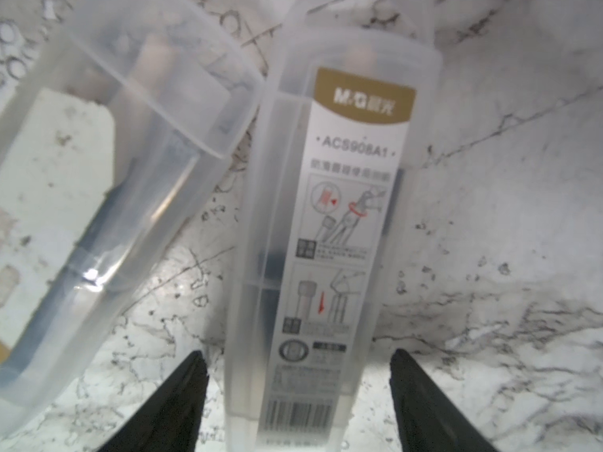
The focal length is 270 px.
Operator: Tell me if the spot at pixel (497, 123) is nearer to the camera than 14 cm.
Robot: Yes
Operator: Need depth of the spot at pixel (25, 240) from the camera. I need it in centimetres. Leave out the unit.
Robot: 6.7
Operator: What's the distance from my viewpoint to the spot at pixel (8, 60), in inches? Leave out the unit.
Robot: 2.8
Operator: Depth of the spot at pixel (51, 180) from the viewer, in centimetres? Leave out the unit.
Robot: 6.4
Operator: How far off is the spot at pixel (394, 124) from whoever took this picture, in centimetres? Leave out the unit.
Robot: 6.4
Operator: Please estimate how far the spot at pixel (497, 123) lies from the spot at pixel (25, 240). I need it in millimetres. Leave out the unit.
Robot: 138
